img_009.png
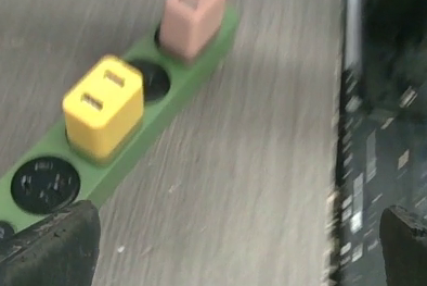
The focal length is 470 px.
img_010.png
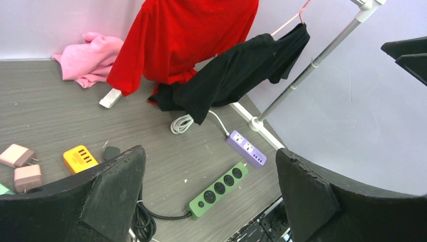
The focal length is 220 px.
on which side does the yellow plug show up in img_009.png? left
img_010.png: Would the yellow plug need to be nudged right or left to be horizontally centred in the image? right
